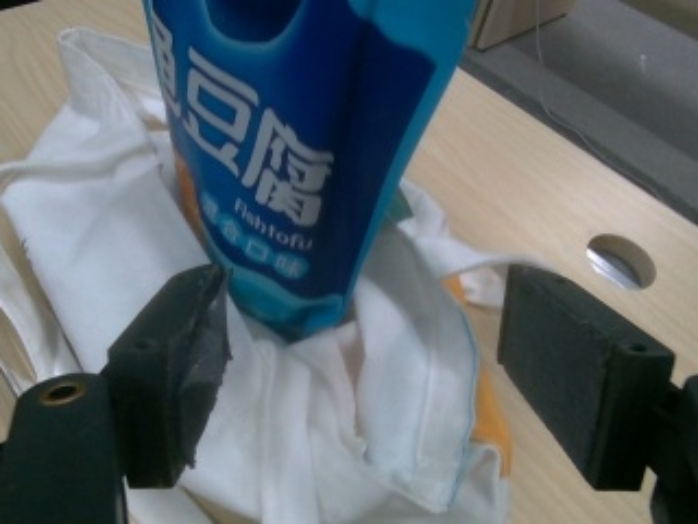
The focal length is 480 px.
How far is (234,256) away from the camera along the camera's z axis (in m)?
0.209

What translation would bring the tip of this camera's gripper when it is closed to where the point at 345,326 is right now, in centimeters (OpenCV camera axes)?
(-0.4, 2.5, 12.3)

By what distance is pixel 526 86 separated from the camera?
1478 mm

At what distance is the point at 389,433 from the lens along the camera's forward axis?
216mm

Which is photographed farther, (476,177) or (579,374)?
(476,177)

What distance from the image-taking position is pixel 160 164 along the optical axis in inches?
10.13

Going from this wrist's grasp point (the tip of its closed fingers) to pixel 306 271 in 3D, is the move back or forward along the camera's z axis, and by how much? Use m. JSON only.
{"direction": "forward", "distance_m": 0.084}

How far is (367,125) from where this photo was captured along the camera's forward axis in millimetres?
142

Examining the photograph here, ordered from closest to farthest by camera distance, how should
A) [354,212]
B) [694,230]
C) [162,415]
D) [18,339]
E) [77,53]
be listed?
[162,415]
[354,212]
[18,339]
[77,53]
[694,230]

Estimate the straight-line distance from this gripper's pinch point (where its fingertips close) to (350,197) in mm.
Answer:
59

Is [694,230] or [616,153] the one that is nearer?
[694,230]

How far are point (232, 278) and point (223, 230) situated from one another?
27mm

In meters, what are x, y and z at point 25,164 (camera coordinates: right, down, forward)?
(-0.185, -0.055, 0.257)

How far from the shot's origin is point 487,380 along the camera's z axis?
26.1 centimetres

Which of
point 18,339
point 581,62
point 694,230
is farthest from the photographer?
point 581,62

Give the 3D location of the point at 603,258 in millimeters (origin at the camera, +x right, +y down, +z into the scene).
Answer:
(185, -2, 358)

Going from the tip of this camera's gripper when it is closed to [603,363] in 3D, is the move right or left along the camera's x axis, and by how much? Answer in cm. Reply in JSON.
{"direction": "right", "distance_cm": 3.6}

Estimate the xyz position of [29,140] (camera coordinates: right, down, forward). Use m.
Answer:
(-0.249, -0.094, 0.352)

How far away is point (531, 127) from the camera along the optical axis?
431 mm

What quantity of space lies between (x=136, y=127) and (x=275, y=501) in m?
0.221

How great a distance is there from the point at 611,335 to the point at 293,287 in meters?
0.146

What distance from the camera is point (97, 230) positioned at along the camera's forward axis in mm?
219

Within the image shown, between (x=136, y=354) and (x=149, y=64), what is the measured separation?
0.303 m

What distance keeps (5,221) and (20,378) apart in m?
0.120

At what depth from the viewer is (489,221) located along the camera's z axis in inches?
14.19

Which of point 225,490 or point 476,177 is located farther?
point 476,177

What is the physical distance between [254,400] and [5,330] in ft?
0.561
